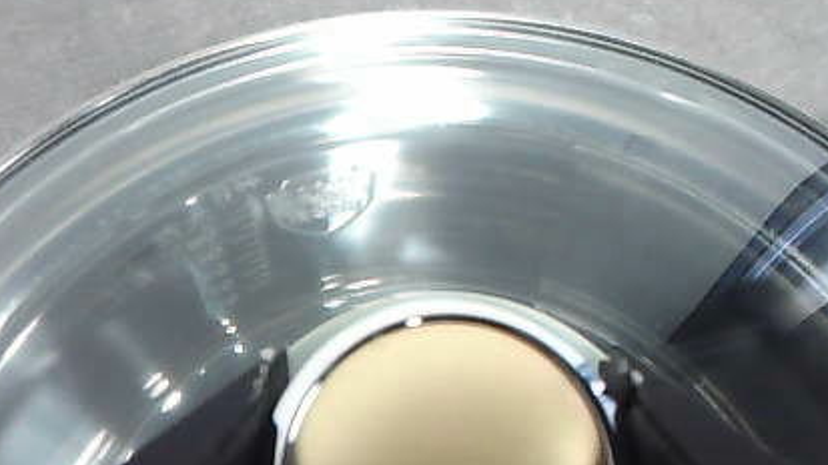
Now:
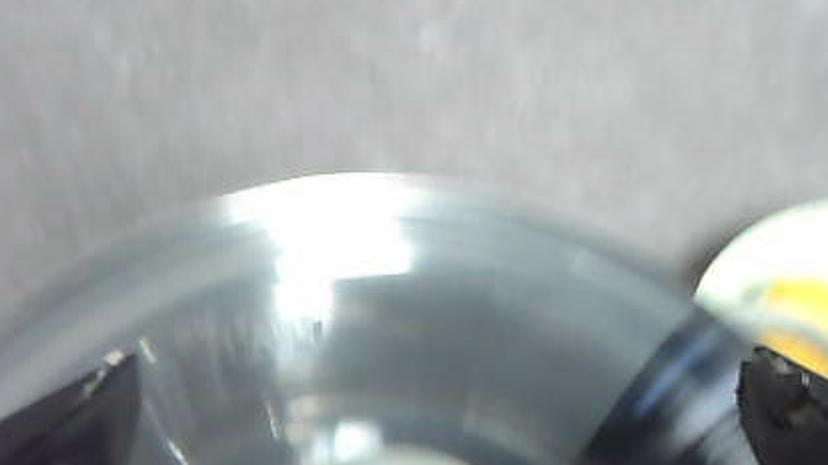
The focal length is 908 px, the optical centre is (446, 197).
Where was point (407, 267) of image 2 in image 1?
[479, 113]
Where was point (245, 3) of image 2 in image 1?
out of view
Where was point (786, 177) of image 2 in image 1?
out of view
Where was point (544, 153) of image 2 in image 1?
[625, 39]
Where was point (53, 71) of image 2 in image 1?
out of view
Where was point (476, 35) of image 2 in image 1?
out of view
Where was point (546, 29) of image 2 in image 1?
out of view
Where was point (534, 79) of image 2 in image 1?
out of view
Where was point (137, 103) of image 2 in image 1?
out of view
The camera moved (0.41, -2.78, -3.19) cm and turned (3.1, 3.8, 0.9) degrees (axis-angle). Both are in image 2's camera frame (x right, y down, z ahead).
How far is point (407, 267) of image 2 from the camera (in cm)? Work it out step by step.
Same point in image 1: (479, 113)
Lens distortion: small
Corrected for the turn = (479, 113) rotated by (-3.1, -3.8, -0.9) degrees = (418, 162)
Parallax in y = 162 - 267 = -105 px
Pixels from centre = 162 - 197 = -35 px
Depth = (focal length × move down - pixels from centre × move ahead) / parallax = (908 × (-2.78) - (-35) × (-3.19)) / (-105) = (-2524.24 - 111.65) / (-105) = -2635.89 / (-105) = 25.1 cm
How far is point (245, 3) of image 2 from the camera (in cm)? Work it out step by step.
Same point in image 1: out of view, so can't triangulate
Depth ≈ 49.3 cm
